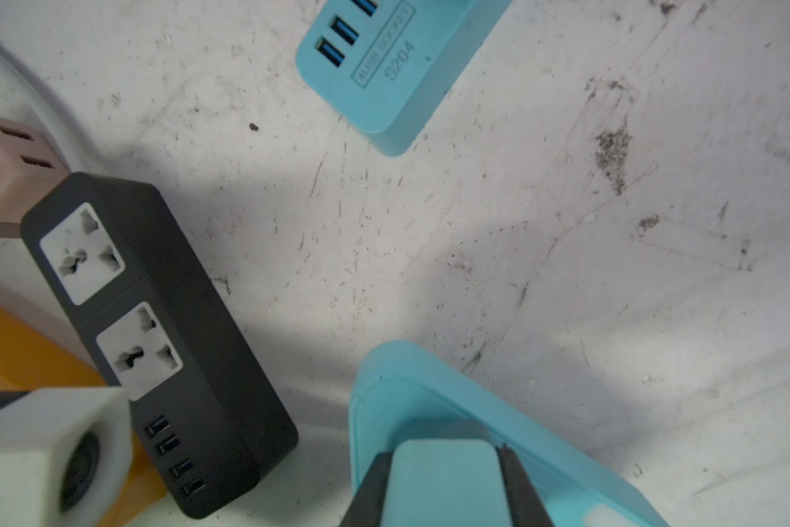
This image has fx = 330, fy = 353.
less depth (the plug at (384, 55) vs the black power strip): The plug.
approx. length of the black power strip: 15.7 centimetres.
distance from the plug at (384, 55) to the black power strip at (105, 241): 14.8 centimetres.
